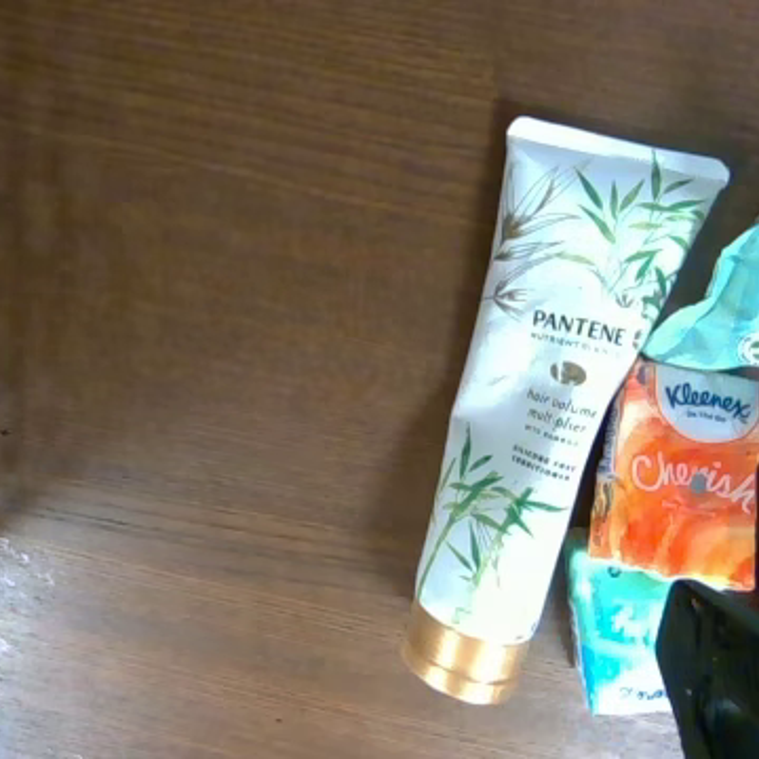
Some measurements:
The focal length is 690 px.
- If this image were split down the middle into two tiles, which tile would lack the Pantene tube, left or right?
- left
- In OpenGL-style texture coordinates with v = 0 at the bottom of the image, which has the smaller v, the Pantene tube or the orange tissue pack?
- the orange tissue pack
